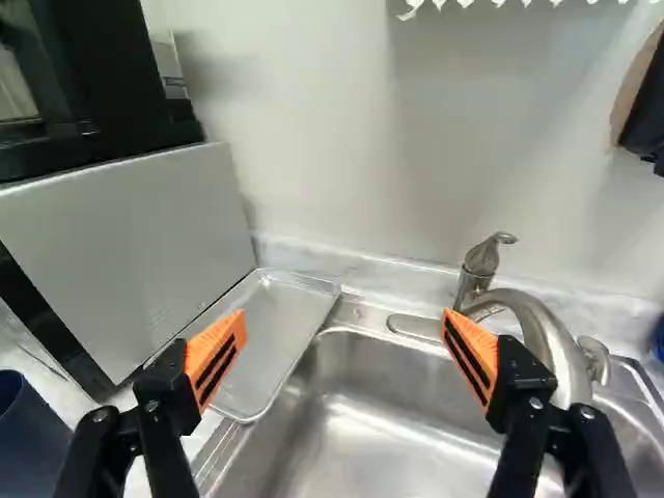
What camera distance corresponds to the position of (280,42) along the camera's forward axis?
1.373 ft

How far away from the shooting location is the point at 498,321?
0.501m

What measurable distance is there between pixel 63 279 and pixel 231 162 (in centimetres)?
32.1

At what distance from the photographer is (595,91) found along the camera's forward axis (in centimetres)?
32.2

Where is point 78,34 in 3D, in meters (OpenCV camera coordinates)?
(-0.314, -0.267, 0.271)

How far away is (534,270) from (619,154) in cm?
21.6

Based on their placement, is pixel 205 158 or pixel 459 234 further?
pixel 459 234

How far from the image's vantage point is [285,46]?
1.375ft

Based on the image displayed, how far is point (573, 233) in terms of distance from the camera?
0.415 metres

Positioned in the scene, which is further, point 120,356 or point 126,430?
point 120,356

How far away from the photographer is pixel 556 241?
42.9 cm

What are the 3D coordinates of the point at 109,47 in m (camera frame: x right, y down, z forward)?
(-0.298, -0.272, 0.300)

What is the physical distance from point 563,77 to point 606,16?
0.075m

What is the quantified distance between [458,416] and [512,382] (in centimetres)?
46.4

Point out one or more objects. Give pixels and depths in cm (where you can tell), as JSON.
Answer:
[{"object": "faucet", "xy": [540, 327], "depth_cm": 23.3}, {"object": "microwave", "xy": [136, 250], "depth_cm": 35.5}, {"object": "metal sink", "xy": [363, 437], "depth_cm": 50.0}, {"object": "shallow clear tray", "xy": [275, 336]}]

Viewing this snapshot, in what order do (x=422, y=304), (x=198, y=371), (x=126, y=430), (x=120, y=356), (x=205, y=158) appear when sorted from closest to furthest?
1. (x=126, y=430)
2. (x=198, y=371)
3. (x=120, y=356)
4. (x=205, y=158)
5. (x=422, y=304)

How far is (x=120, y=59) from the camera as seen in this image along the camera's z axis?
1.033ft

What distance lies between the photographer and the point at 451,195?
45.1cm
